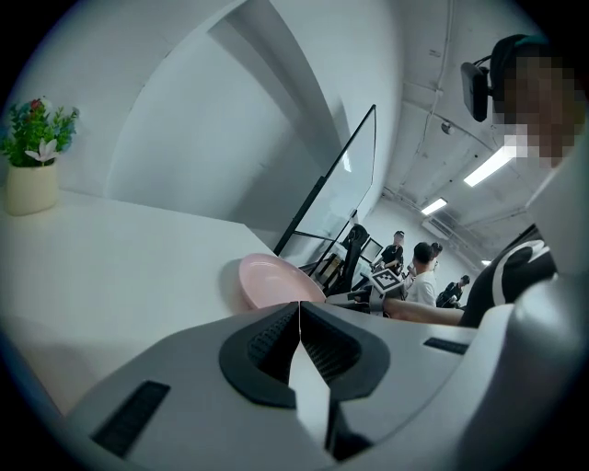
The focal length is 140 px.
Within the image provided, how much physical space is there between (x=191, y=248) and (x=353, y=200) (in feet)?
4.716

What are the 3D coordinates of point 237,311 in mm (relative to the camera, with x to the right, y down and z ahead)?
(-108, 139, 219)

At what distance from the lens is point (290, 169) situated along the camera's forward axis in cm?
89.1

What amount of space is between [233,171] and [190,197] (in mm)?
237

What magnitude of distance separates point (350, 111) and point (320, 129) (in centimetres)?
23.4

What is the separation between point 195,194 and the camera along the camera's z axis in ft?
1.736

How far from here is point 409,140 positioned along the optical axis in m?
1.915

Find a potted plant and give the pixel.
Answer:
(32,152)

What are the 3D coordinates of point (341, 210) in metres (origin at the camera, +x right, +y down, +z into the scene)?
(0.404, -0.222, 1.240)

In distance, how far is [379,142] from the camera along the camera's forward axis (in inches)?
58.88

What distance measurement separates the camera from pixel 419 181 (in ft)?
9.601

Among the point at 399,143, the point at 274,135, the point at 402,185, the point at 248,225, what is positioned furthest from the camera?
the point at 402,185

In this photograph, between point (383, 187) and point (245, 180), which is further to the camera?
point (383, 187)

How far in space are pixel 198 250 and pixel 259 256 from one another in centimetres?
16.2

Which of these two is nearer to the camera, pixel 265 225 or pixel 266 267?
pixel 266 267

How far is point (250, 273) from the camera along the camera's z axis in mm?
325

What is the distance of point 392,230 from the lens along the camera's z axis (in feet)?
14.135

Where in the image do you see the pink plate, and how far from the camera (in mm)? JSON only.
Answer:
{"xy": [273, 281], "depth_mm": 366}

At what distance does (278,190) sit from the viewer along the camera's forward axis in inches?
36.64
